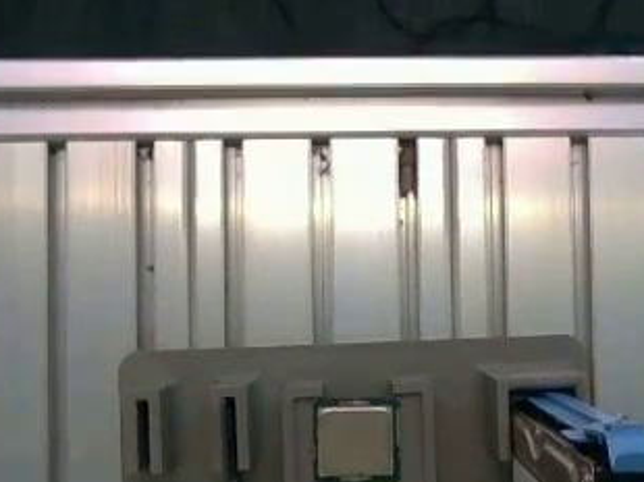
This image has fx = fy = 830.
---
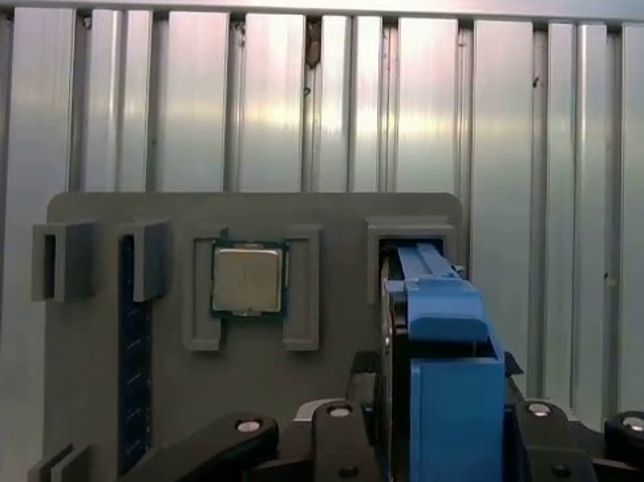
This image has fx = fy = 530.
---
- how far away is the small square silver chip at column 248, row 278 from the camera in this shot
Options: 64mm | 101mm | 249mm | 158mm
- 249mm
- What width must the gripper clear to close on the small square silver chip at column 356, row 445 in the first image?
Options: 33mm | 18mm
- 33mm
